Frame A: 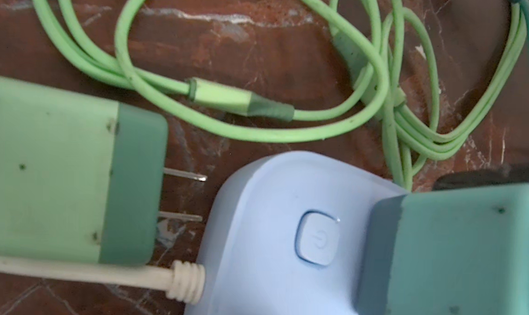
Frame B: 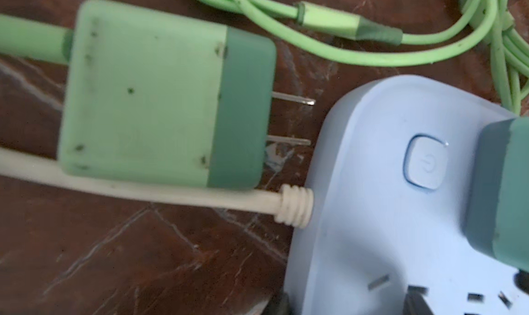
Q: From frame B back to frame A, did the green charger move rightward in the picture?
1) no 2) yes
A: 1) no
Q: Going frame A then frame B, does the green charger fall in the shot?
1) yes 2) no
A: 2) no
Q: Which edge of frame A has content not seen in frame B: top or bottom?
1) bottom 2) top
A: 2) top
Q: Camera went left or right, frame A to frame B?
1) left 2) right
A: 1) left
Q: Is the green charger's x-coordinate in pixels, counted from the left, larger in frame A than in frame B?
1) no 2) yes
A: 1) no
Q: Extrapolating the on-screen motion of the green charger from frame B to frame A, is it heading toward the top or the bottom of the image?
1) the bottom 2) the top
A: 1) the bottom
